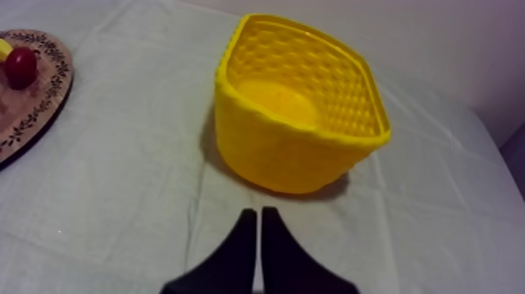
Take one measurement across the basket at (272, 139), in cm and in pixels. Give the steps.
Physical size ≈ 15.8 cm
Edge pixels: (216, 75), (377, 147)
Size in pixels = √((377 − 216)² + (147 − 75)²) = 176 px
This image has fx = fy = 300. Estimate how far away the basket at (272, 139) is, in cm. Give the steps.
Depth = focal length × physical size ÷ size in pixels = 300 × 15.8 ÷ 176 = 26.9 cm
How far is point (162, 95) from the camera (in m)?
0.370
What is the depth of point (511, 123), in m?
0.804
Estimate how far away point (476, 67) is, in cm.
66.7
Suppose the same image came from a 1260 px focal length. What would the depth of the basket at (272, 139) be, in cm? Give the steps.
Depth = focal length × physical size ÷ size in pixels = 1260 × 15.8 ÷ 176 = 113.1 cm
